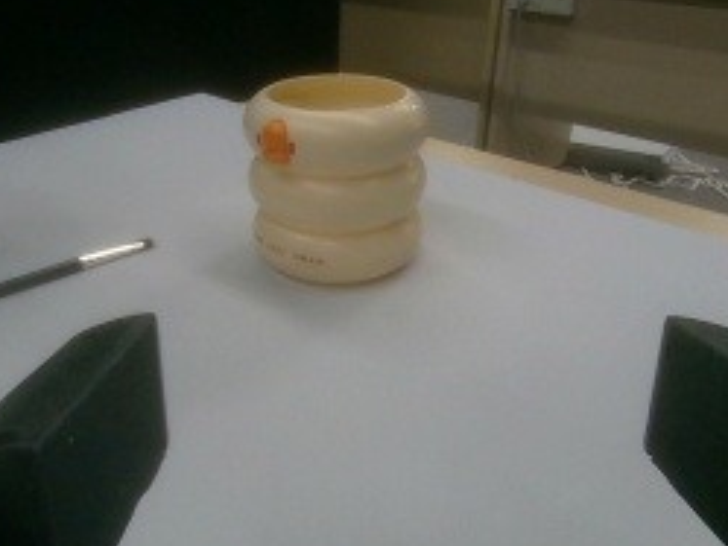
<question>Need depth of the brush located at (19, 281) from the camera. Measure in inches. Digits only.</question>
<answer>14</answer>
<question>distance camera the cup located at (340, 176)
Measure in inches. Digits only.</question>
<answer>13</answer>
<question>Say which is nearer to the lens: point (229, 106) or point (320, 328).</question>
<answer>point (320, 328)</answer>
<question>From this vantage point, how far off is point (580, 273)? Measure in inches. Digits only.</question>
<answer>15</answer>
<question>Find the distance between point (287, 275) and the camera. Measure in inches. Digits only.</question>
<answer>15</answer>
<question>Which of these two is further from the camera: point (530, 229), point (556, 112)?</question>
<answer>point (556, 112)</answer>
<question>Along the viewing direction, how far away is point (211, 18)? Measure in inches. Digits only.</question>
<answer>31</answer>
